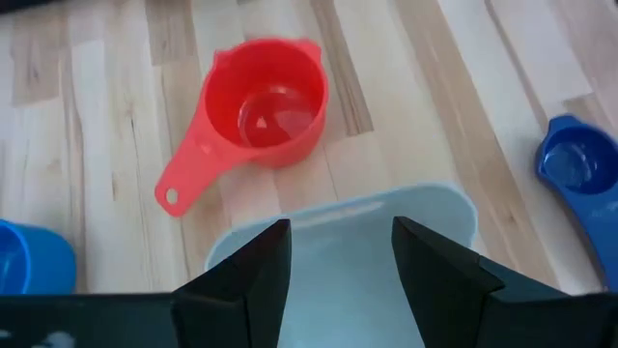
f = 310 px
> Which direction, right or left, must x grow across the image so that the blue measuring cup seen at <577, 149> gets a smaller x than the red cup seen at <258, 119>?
left
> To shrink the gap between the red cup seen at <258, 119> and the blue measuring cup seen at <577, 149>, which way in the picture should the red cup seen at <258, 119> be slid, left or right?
right
